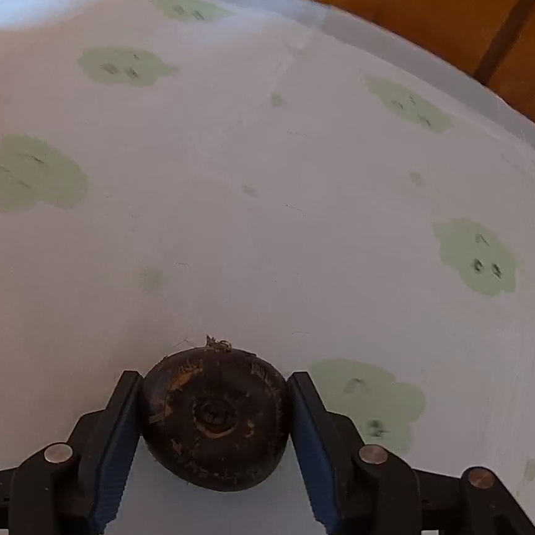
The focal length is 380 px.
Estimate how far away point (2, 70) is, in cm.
19.7
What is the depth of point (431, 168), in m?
0.20
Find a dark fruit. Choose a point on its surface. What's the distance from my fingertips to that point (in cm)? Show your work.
Where the fingertips would meet: pixel (218, 383), depth ≈ 12.9 cm
Dark fruit: pixel (214, 404), depth ≈ 10.2 cm
Forward = object depth - fingertip depth = 10.2 - 12.9 = -2.7 cm
Right of the fingertips ≈ -0.1 cm
Down from the fingertips ≈ -0.2 cm
Distance = sqrt(forward^2 + right^2 + down^2) = sqrt((-2.7)^2 + (-0.1)^2 + (-0.2)^2) = 2.7 cm
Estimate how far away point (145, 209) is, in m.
0.16
